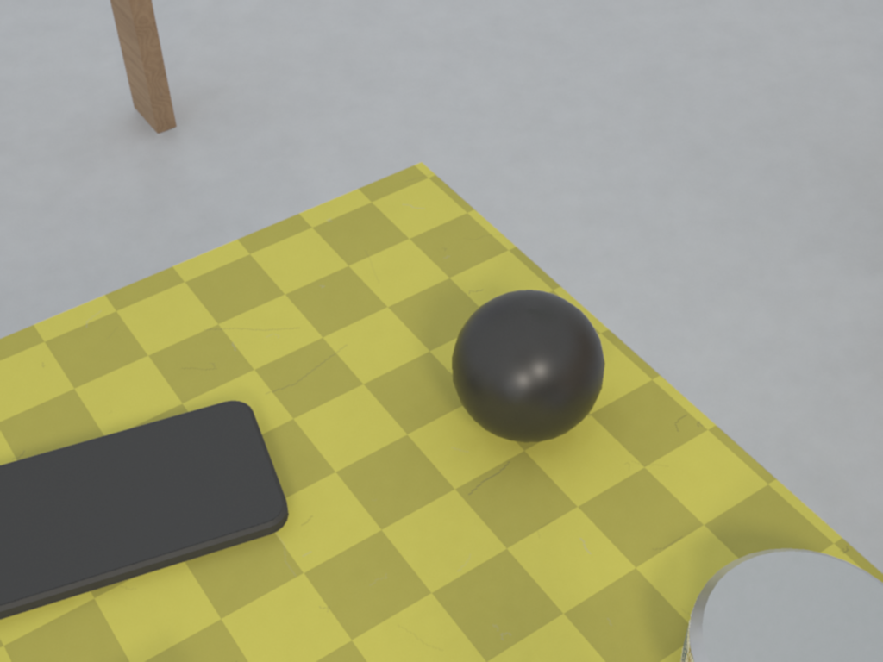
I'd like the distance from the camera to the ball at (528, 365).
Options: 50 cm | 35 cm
50 cm
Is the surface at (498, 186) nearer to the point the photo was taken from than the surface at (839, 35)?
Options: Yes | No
Yes
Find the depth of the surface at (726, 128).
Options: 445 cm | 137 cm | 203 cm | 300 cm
203 cm
